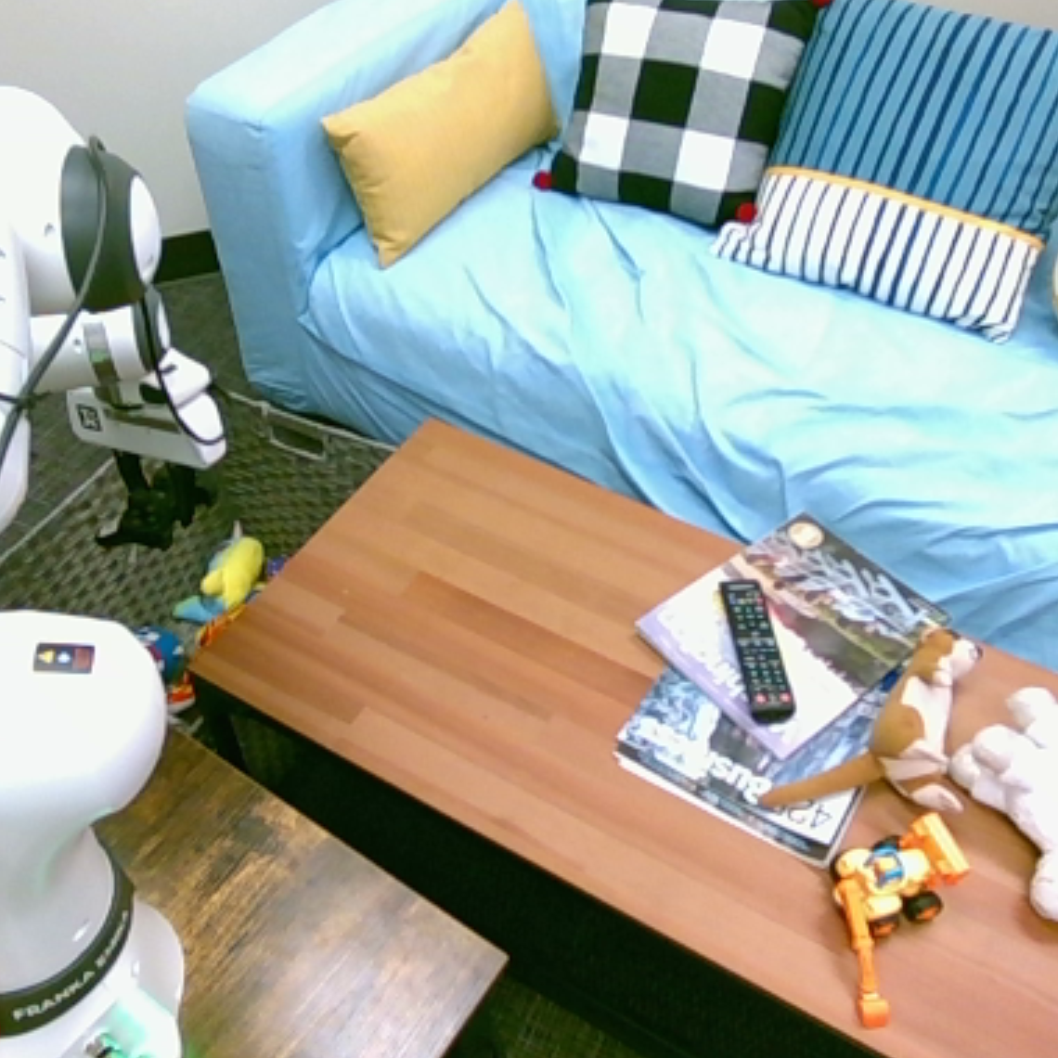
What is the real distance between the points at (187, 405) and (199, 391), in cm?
1.9
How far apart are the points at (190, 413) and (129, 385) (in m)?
0.07
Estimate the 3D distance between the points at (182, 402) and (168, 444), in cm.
6.9
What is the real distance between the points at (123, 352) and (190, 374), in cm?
13.1
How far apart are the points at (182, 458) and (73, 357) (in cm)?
19.9
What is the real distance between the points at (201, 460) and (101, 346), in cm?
19.3
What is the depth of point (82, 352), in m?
1.08
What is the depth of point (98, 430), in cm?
129.5
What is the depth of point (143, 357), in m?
1.10
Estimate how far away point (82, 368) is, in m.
1.09
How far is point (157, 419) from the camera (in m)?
1.24
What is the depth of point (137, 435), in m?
1.27
